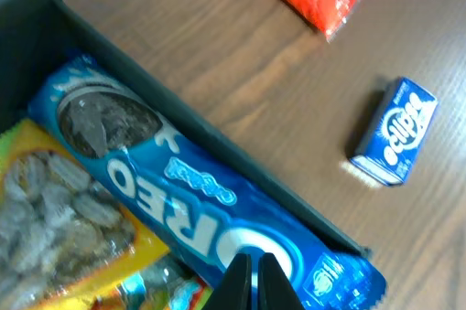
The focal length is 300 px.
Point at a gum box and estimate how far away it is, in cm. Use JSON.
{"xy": [395, 131], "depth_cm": 21.4}
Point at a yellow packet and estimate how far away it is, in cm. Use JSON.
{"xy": [40, 218], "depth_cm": 13.9}
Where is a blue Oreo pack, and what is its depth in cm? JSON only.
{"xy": [187, 196], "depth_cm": 12.2}
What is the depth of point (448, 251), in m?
0.23
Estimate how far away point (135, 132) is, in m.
0.13
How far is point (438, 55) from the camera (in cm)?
26.9
